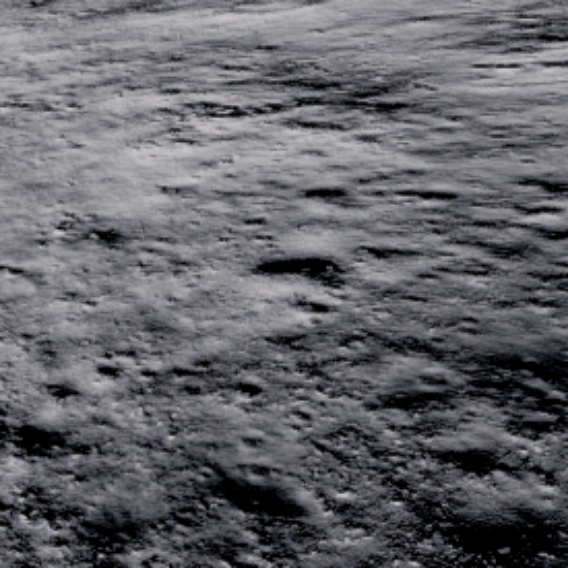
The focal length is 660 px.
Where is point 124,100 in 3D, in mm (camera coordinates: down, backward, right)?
(-6789, -23298, -5870)

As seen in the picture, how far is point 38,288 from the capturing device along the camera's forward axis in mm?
13017

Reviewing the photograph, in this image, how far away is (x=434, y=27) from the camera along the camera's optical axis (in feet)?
85.4

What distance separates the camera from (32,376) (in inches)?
422

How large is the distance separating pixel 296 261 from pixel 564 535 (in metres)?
6.42

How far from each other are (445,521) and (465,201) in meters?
7.68

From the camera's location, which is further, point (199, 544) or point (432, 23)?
point (432, 23)

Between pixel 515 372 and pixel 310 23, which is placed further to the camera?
pixel 310 23

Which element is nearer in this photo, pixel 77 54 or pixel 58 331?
pixel 58 331

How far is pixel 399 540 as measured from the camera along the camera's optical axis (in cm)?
769

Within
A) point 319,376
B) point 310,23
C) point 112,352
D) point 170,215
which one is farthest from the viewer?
point 310,23

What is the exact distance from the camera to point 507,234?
12.8m

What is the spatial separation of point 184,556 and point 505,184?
10.0m

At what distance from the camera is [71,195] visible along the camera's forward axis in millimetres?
16713

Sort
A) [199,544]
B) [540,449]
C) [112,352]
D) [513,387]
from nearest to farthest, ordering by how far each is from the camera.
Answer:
[199,544] < [540,449] < [513,387] < [112,352]

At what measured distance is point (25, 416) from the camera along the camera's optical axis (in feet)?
32.8

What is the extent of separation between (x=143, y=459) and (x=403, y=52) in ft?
62.7

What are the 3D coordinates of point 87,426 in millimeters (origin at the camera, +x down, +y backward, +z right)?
(1997, -9678, -2841)

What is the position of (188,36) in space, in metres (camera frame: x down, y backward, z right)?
(-12.26, -31.03, -4.61)

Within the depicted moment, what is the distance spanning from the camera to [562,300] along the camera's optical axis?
10.9m

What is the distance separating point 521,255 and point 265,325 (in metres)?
4.47

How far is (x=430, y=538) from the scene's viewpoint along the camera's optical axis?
302 inches

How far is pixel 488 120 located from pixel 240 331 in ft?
32.5
